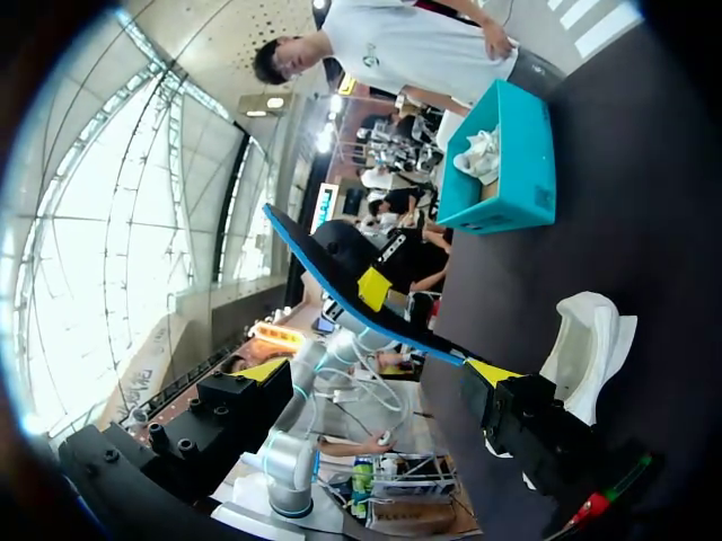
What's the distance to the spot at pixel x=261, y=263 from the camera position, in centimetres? approximately 649.8 cm
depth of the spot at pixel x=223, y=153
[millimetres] approximately 4137 mm
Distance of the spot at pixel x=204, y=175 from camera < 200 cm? no
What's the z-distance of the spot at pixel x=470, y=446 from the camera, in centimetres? approximately 44.9 cm
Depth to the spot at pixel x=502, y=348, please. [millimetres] approximately 466 mm
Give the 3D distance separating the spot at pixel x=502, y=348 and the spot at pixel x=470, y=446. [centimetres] approximately 26.8 cm
